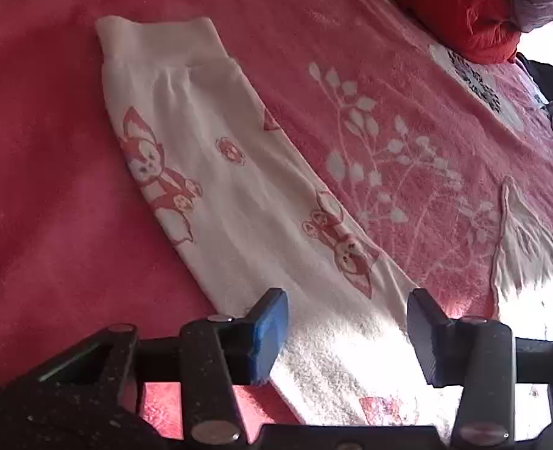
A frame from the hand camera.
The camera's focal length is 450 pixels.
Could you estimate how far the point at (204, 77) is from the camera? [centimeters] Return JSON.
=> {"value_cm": 21.4}
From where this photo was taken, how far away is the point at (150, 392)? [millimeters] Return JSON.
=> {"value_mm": 128}
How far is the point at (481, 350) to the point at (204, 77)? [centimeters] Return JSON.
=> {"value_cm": 18.0}
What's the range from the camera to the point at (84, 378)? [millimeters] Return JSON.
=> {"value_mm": 87}
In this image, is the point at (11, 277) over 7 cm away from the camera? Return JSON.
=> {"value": true}
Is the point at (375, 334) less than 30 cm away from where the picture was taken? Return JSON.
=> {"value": true}
